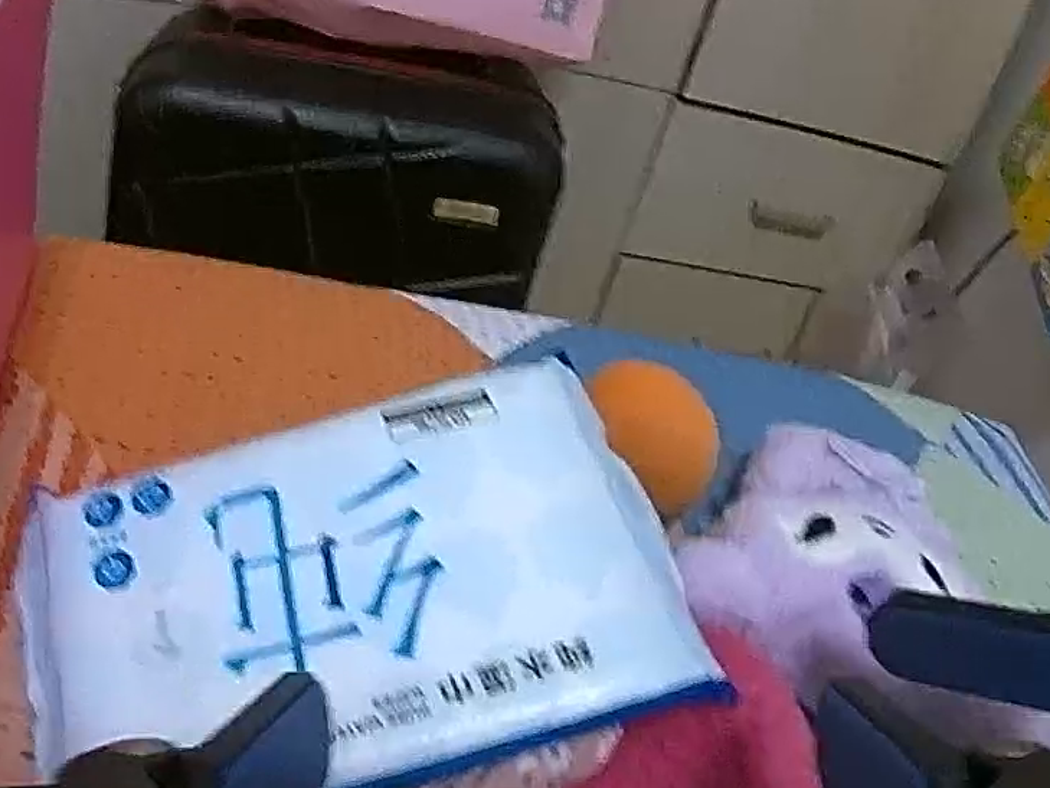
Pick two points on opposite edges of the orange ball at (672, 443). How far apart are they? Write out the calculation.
Physical size ~ 4.0 cm
Edges: (613, 362), (706, 489)
Size in the image = sqrt((706 - 613)**2 + (489 - 362)**2) = 157 px
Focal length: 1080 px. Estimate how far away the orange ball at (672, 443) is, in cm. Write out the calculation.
Distance from the camera = focal length * physical size / size in the image = 1080 * 4.0 / 157 = 27.5 cm
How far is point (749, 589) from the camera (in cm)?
23.1
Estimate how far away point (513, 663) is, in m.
0.183
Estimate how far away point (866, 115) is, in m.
1.068
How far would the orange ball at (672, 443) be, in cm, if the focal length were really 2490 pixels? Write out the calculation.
Distance from the camera = focal length * physical size / size in the image = 2490 * 4.0 / 157 = 63.4 cm
